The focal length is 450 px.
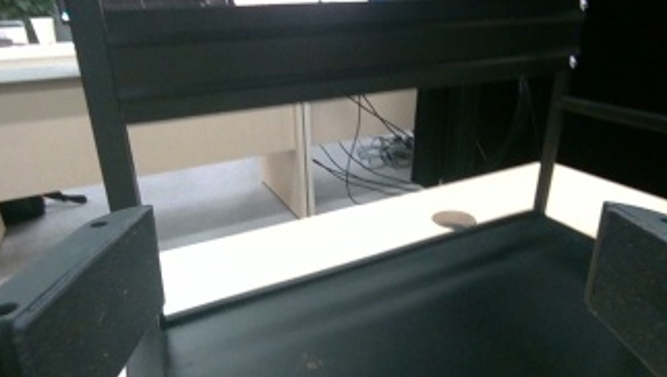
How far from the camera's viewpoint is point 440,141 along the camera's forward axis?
1581mm

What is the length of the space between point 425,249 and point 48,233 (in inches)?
75.36

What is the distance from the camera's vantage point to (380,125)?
5.857 feet

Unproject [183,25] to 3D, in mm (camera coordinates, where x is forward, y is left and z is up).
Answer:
(233, 78, 85)

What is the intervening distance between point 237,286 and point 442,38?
0.777 feet

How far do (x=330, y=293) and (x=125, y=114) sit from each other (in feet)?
0.59

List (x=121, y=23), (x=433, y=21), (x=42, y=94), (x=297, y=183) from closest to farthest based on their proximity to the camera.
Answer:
(x=121, y=23) → (x=433, y=21) → (x=42, y=94) → (x=297, y=183)

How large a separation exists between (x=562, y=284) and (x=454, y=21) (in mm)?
204

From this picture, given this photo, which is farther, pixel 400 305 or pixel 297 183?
pixel 297 183

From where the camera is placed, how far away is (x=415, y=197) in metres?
0.50

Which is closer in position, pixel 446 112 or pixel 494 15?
pixel 494 15

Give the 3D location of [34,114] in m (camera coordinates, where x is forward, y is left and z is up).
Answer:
(1.252, 0.840, 0.206)

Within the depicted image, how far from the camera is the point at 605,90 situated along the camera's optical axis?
115.6cm

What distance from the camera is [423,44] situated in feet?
0.96

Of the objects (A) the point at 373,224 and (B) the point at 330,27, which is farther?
(A) the point at 373,224

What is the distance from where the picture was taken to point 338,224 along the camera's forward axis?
447mm

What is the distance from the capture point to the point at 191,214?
77.20 inches

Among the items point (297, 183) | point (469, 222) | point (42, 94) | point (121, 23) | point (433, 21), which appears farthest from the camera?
point (297, 183)

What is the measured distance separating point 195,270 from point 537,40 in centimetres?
32.5

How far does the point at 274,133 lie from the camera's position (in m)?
1.58

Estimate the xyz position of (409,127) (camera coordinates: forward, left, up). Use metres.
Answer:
(1.823, -0.307, 0.248)

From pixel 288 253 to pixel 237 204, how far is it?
170.6cm

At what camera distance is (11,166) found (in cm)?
127.3
